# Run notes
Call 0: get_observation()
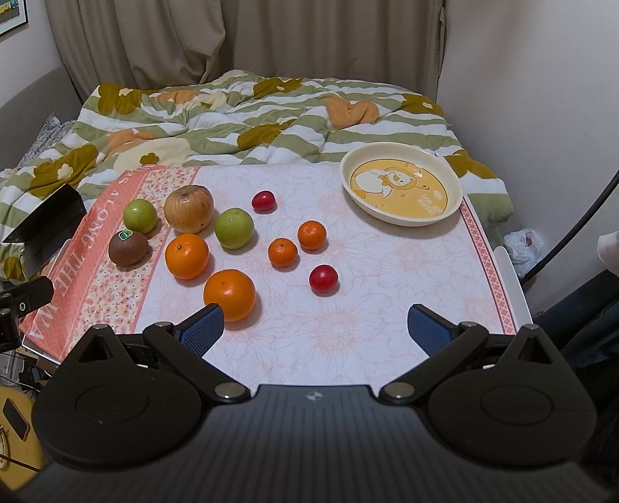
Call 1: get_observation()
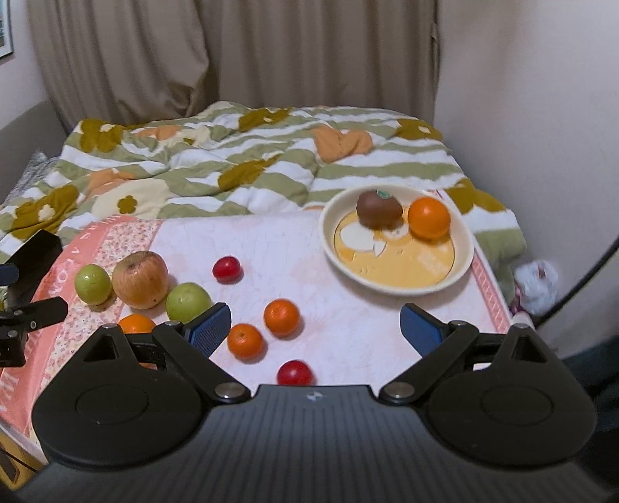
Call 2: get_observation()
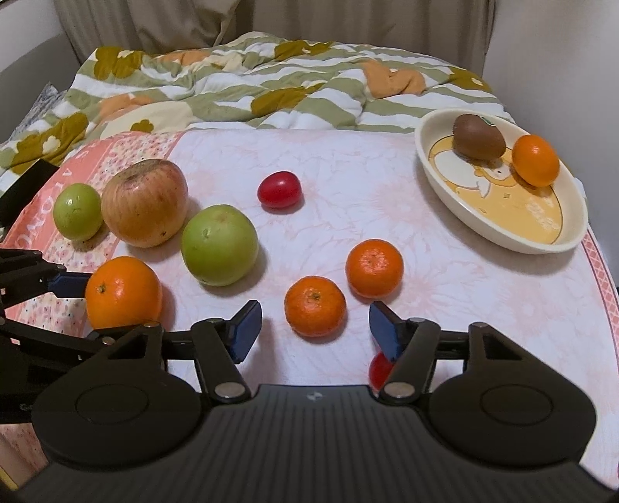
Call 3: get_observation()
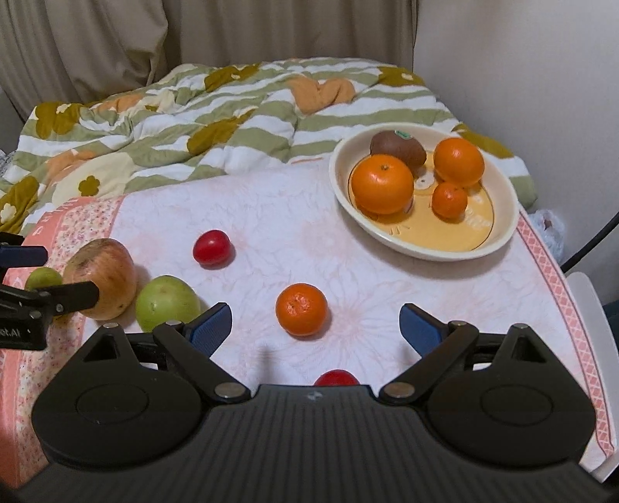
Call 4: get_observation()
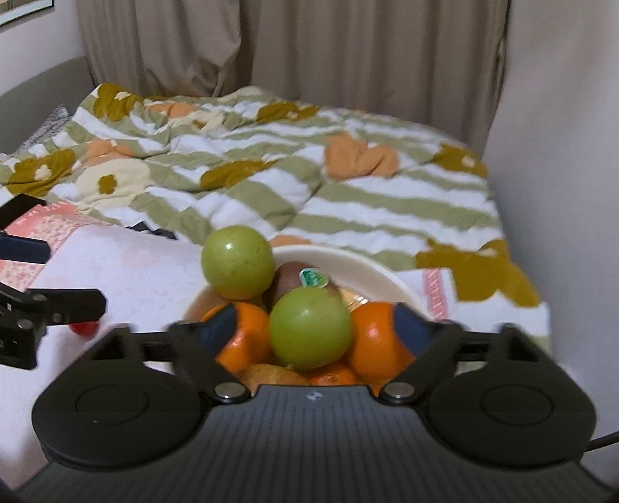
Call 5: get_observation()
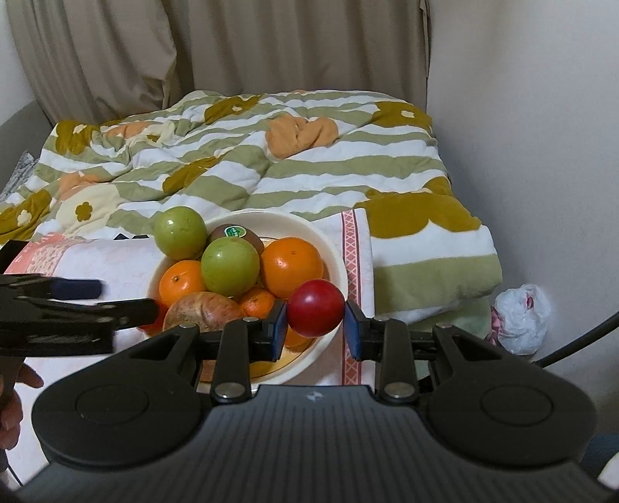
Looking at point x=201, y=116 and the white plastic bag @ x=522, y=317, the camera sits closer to the white plastic bag @ x=522, y=317.
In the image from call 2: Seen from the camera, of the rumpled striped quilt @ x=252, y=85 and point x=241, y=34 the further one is point x=241, y=34.
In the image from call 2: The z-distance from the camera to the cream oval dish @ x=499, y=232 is 176 mm.
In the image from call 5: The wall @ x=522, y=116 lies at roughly 496 mm from the camera.
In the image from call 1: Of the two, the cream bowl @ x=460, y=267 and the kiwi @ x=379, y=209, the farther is the kiwi.
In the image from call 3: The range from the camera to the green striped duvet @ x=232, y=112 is 772 mm.
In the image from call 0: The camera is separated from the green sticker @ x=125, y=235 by 340 mm.
